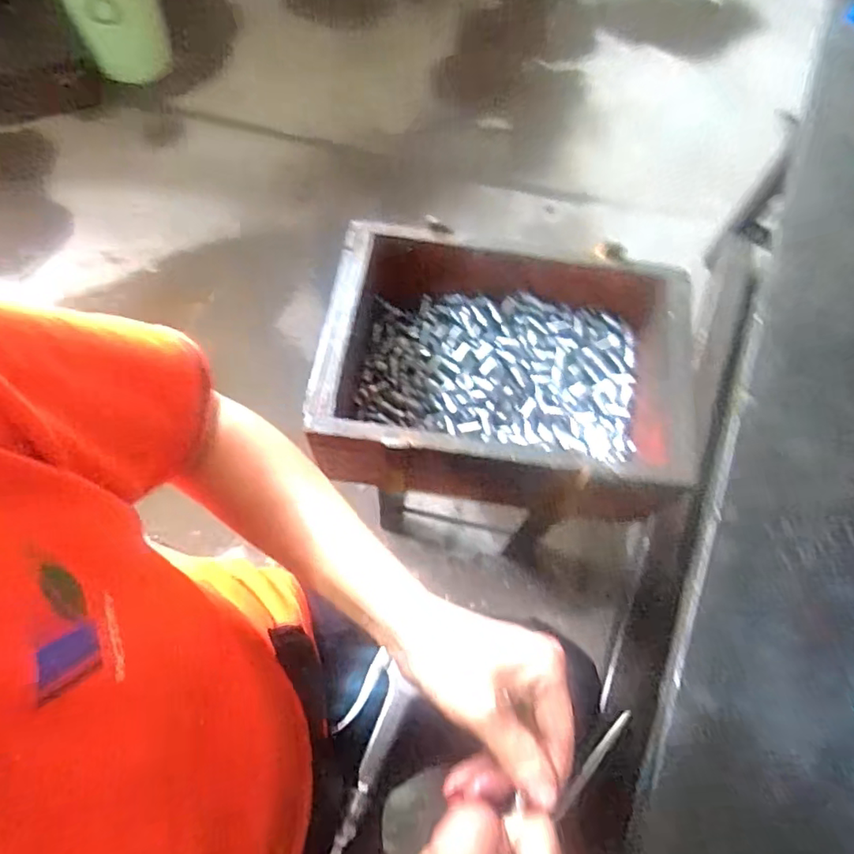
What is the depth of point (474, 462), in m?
0.55
